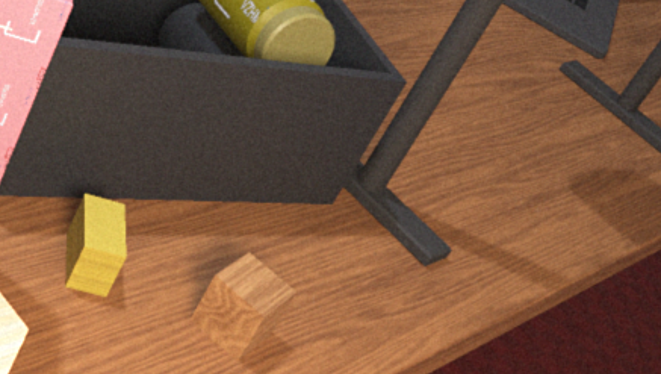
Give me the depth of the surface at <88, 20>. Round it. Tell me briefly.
Relative to the camera, the surface at <88, 20> sits at a depth of 94cm.
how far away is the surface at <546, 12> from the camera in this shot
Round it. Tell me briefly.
From the lens, the surface at <546, 12> is about 143cm away.
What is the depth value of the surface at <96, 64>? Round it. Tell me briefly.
The surface at <96, 64> lies at roughly 71cm from the camera.
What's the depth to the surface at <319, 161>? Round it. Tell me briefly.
The camera is separated from the surface at <319, 161> by 88cm.
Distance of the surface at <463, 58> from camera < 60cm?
No
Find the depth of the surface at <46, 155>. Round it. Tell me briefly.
Relative to the camera, the surface at <46, 155> sits at a depth of 75cm.
